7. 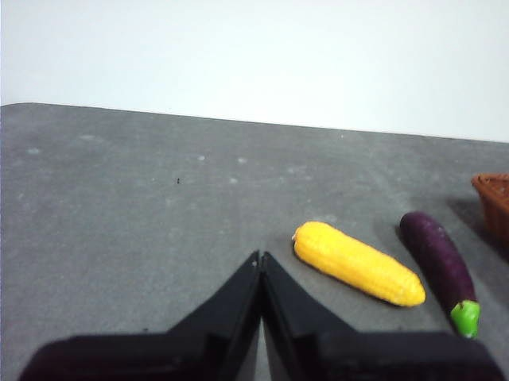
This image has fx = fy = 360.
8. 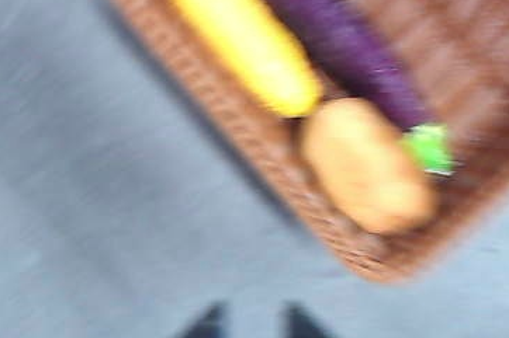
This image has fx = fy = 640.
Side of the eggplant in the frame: right.
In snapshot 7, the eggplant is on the right.
